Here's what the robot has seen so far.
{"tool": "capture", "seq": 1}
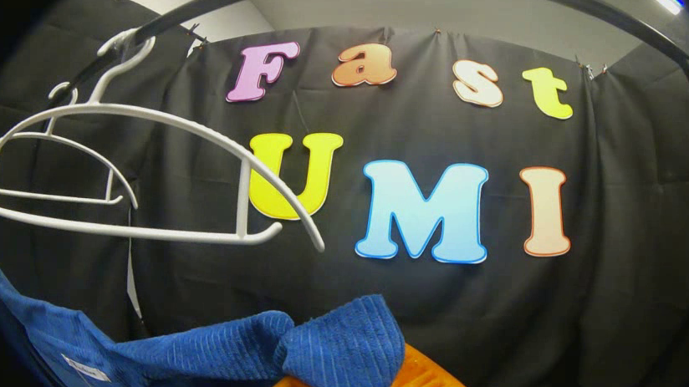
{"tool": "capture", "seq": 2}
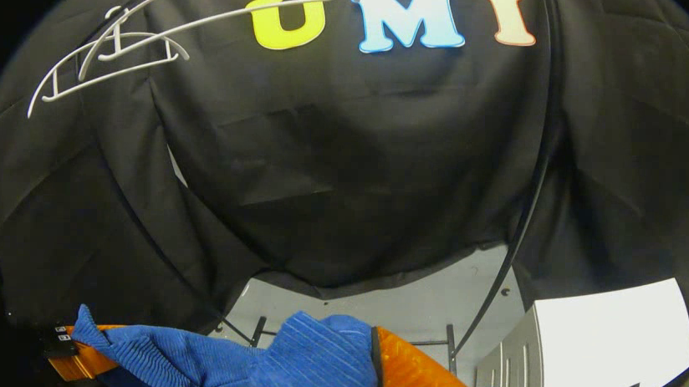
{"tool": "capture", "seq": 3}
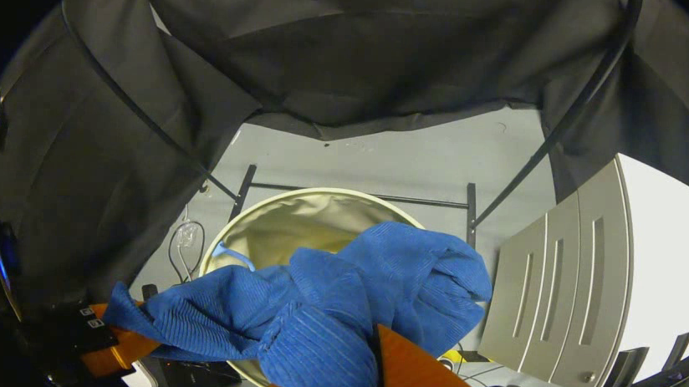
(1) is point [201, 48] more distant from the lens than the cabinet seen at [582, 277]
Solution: Yep.
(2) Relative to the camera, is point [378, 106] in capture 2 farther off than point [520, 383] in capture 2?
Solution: Yep.
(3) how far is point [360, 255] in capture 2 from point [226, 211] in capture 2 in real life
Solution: 628 millimeters.
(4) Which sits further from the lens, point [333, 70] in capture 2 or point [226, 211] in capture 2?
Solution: Point [226, 211] in capture 2.
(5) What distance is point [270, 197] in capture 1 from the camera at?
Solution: 769 millimeters.
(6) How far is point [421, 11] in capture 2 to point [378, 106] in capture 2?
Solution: 417 millimeters.
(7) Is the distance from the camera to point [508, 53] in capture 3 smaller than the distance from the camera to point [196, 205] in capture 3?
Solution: Yep.
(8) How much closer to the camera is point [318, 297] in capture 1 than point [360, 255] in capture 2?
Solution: 437 millimeters.
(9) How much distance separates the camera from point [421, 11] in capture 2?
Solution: 651 millimeters.
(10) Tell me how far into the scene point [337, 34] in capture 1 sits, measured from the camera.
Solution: 914 millimeters.
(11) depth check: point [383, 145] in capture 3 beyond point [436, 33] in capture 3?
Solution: Yep.
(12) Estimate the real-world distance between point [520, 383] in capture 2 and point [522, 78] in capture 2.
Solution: 1046 millimeters.
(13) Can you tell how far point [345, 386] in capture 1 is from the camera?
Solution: 71 millimeters.
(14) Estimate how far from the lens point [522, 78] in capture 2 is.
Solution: 727 millimeters.
